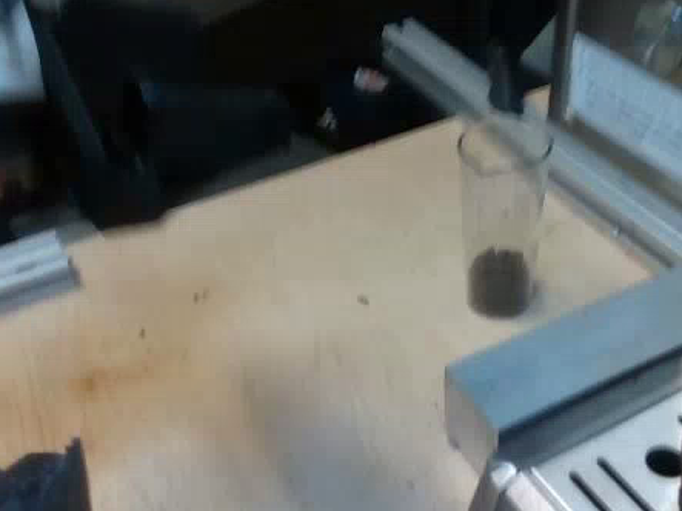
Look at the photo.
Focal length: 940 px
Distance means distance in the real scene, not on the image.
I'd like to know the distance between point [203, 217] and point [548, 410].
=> Estimated: 13.0 in.
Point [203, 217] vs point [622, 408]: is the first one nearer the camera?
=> No.
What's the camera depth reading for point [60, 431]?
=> I'd estimate 21.2 in.
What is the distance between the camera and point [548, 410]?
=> Maybe 17.8 in.
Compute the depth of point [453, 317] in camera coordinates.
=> It's 22.9 in away.
